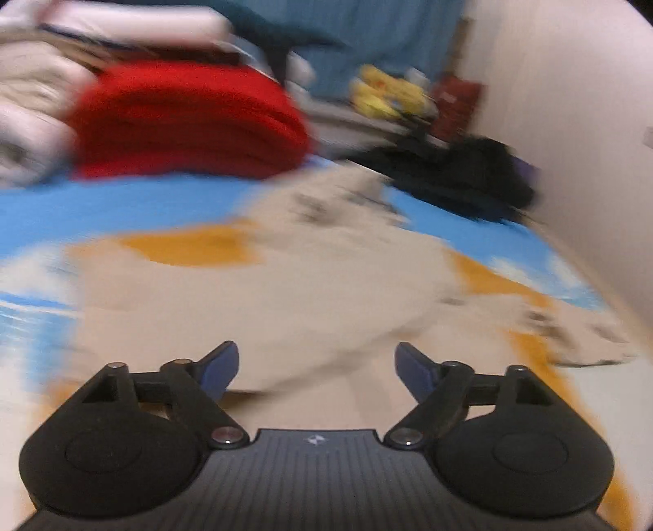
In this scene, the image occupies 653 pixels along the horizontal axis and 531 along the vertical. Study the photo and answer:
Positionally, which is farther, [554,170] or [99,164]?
[554,170]

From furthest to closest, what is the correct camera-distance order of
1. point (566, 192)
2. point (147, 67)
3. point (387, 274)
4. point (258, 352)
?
point (566, 192) → point (147, 67) → point (387, 274) → point (258, 352)

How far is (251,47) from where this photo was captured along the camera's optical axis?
0.612 metres

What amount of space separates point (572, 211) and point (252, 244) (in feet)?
4.730

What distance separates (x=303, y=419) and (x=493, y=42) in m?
1.812

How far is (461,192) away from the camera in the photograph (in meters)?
0.805

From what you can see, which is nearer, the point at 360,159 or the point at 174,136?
the point at 174,136

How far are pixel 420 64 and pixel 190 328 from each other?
7.243ft

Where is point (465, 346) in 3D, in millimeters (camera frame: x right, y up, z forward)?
(163, -82, 308)

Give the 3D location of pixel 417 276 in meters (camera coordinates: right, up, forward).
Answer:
(0.126, -0.004, 0.383)

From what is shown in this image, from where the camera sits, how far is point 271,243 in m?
0.371

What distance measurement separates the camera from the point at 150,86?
0.425 m

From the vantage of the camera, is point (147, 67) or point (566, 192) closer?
point (147, 67)

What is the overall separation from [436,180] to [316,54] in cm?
126.6

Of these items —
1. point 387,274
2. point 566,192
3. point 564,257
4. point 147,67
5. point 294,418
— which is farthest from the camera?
point 566,192

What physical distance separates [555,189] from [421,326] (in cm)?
138.1

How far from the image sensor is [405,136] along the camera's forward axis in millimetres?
985

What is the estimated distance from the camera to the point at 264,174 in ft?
2.125

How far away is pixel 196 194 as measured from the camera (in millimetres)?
512

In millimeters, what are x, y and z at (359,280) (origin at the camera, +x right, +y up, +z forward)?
(47, -7, 365)

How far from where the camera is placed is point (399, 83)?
1211mm

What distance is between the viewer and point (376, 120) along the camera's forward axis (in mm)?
1173

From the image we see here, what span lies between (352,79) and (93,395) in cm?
202.7
